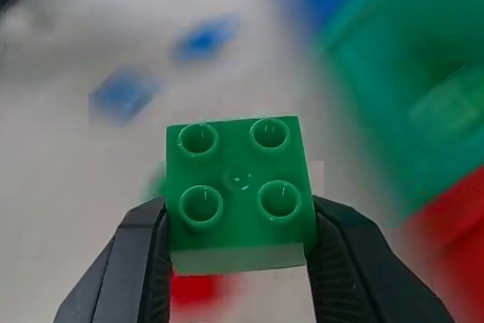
Please check if the squarish green block at <241, 189>'s width goes beyond 70 millimeters. (yes/no) Answer: No
Compute the depth of the squarish green block at <241, 189> in camera coordinates. [millimeters] Digits only. Answer: 93
